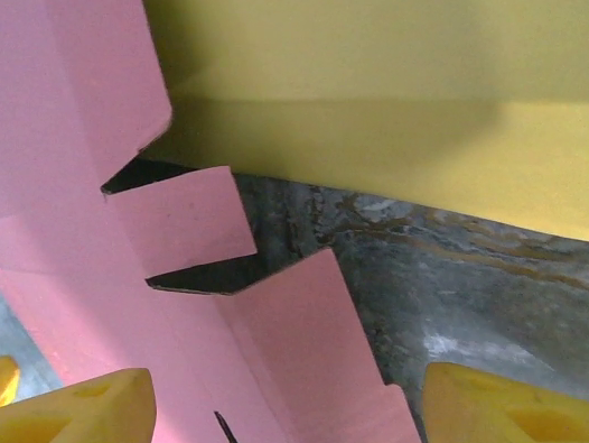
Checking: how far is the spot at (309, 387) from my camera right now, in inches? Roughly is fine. about 4 in
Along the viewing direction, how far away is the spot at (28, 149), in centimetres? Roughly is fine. about 14 cm
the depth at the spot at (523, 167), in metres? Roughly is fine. about 0.08 m
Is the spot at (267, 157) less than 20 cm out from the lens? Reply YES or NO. YES
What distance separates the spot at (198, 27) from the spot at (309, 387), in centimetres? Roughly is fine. about 10 cm
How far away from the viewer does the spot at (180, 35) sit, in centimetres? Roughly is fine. about 12 cm
